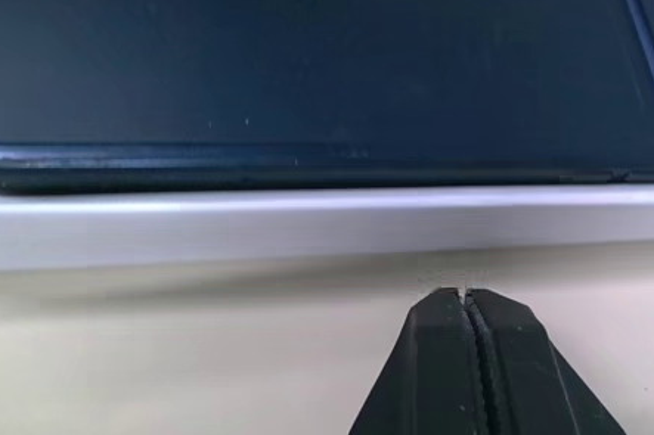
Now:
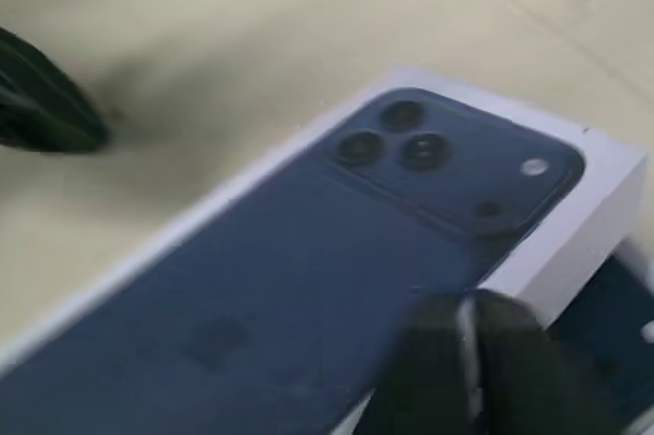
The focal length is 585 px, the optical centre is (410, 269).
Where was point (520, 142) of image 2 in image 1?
moved
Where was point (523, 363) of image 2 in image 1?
on the gripper
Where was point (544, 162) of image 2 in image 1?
moved
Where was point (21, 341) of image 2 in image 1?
out of view
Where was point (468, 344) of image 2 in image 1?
on the gripper
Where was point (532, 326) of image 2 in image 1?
on the gripper
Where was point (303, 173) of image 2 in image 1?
out of view
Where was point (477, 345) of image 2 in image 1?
on the gripper
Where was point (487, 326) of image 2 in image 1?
on the gripper
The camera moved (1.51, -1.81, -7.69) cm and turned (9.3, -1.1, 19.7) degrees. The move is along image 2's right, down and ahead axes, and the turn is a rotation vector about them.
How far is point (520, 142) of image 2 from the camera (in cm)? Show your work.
Match in image 1: it moved, so can't triangulate
Depth by eye ≈ 13.9 cm
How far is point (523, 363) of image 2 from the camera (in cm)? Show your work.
Match in image 1: it moves with the camera, so can't triangulate
Depth by eye ≈ 7.1 cm
